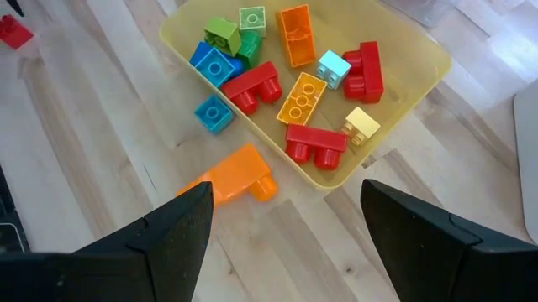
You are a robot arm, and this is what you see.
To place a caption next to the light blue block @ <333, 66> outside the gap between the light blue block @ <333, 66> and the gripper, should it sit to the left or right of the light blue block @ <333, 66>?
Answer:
right
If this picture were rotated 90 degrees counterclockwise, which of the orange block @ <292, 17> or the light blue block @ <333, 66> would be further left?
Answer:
the orange block
